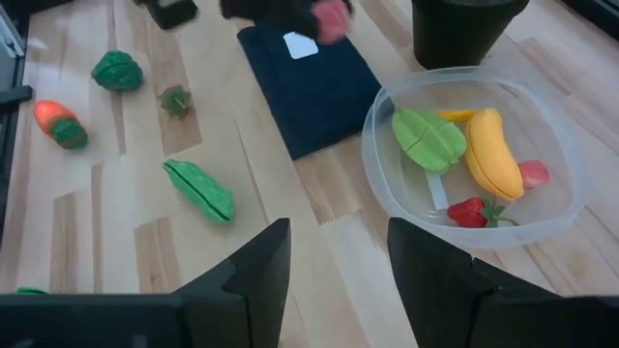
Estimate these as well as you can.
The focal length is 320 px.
The approach depth from the fingertips to the white label at (301,45) is about 346 mm.
The approach depth from the fingertips to the yellow banana at (493,154) is about 172 mm.
The approach depth from the fingertips to the strawberry at (468,210) is about 141 mm.
The sideways and vertical offset from the gripper's axis to the white label at (301,45) is 24 mm to the left and 70 mm up.
The sideways correction needed to align the end effector with the strawberry at (468,210) is 121 mm to the right.
From the hand's current position, the yellow banana at (493,154) is to the right.
